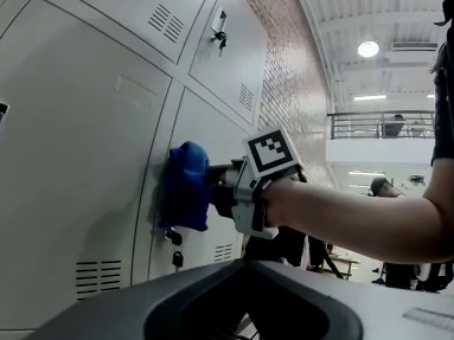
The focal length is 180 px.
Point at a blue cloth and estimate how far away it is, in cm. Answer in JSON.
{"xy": [189, 193], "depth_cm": 27.5}
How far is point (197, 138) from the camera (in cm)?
35.2
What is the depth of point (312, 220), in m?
0.24
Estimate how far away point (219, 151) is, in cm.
41.2
